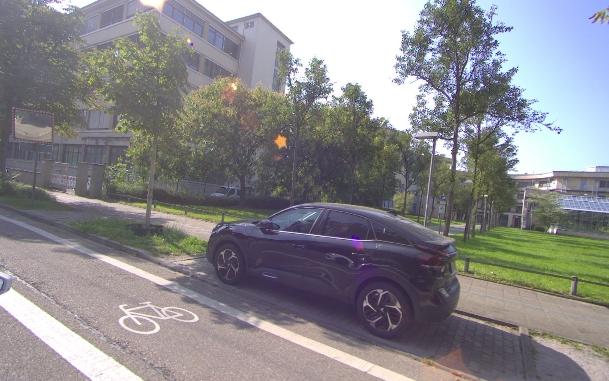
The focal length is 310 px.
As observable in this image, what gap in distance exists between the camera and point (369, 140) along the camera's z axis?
20.4 meters

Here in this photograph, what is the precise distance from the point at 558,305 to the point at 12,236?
11.3m

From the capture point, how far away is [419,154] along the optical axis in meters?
29.1

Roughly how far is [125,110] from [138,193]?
11.5 meters

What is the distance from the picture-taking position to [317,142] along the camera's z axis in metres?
20.3

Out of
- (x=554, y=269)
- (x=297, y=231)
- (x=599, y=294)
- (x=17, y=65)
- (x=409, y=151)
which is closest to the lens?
(x=297, y=231)

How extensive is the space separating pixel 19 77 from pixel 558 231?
61.2m

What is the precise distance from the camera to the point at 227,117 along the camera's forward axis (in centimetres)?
1701

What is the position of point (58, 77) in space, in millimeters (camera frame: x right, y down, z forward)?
(-11388, -5382, 14424)

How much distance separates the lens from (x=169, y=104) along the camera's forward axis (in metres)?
7.59

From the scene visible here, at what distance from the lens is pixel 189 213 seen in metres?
14.7

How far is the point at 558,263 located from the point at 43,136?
19844 millimetres

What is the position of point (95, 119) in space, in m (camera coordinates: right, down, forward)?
(-24.81, -9.03, 36.95)

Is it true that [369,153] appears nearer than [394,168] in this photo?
Yes

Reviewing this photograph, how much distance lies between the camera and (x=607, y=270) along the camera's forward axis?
11639 millimetres

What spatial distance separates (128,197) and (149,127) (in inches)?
412

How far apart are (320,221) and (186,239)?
4804 mm

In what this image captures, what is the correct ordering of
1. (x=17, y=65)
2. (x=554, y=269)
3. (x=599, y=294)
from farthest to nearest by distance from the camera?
(x=17, y=65) → (x=554, y=269) → (x=599, y=294)

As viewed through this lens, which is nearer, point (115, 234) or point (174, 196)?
point (115, 234)

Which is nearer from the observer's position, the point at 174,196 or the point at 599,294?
the point at 599,294

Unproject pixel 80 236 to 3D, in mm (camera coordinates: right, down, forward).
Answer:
(-5609, 895, 7786)

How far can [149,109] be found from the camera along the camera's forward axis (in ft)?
24.3

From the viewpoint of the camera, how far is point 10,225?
25.6ft
